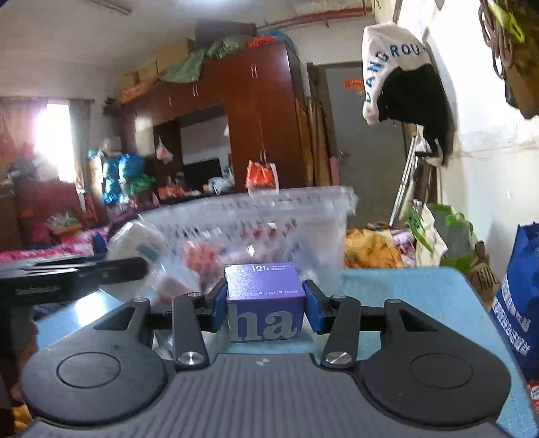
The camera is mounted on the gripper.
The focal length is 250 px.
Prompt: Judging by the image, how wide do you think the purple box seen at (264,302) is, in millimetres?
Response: Around 38 mm

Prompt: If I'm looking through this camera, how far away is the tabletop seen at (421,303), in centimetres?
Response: Around 24.2 cm

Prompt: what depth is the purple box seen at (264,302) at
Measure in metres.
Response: Around 0.118 m

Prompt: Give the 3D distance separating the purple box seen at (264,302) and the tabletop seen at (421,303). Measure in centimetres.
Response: Around 22.6 cm

